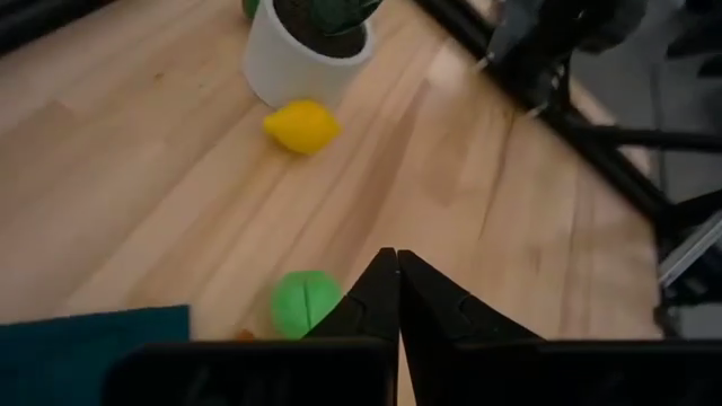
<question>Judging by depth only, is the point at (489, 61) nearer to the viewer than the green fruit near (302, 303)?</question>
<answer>no</answer>
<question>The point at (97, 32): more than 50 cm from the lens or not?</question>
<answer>no</answer>
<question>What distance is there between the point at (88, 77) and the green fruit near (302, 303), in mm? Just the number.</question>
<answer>219</answer>
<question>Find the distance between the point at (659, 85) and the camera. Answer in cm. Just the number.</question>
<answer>368.1</answer>
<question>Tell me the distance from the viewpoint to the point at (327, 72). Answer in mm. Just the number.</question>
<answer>279</answer>
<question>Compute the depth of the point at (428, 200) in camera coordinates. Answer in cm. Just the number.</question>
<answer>37.4</answer>
